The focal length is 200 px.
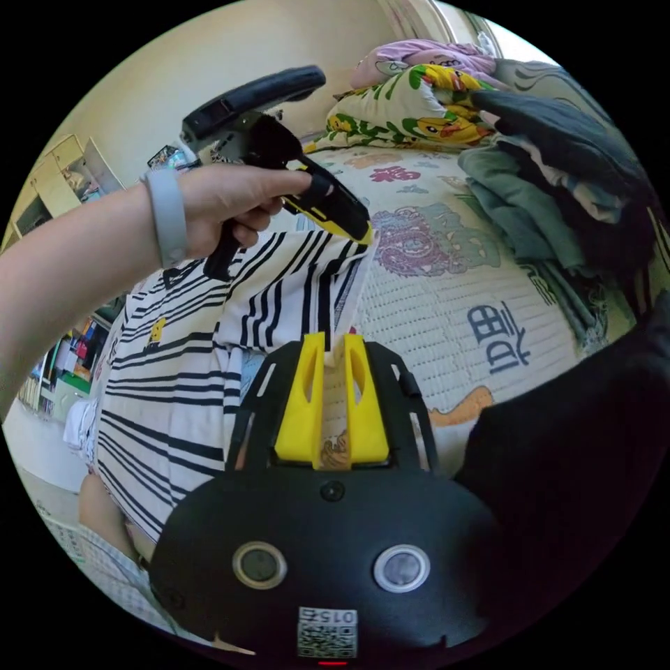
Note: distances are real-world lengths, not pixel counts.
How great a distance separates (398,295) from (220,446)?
22.1cm

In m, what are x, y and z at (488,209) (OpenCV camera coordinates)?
(0.196, -0.168, 0.172)

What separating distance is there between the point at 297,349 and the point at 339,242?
182 mm

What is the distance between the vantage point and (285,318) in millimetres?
194

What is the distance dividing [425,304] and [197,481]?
282 millimetres

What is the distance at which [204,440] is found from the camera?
0.509 feet

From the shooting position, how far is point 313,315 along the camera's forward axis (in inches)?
7.40

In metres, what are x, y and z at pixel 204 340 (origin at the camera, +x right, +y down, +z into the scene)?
(-0.168, 0.000, 0.217)

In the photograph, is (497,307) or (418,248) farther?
(418,248)

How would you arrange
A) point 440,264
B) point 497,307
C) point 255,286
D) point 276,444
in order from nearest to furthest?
point 276,444 → point 497,307 → point 440,264 → point 255,286

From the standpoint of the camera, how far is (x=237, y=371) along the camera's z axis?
18.2cm

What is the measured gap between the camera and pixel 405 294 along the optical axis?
0.18m

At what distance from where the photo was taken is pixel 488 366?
0.426ft

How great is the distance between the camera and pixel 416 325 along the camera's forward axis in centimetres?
15.9

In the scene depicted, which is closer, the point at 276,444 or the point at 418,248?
the point at 276,444

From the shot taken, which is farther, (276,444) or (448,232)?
(448,232)

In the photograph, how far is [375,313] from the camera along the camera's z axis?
6.87 inches

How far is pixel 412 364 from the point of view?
0.477 feet

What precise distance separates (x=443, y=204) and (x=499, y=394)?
0.29m

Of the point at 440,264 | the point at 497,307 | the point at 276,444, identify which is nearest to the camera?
the point at 276,444

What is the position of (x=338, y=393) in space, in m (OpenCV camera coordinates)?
(0.002, 0.041, 0.149)

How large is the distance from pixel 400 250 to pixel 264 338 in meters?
0.18

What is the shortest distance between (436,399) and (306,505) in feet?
0.40
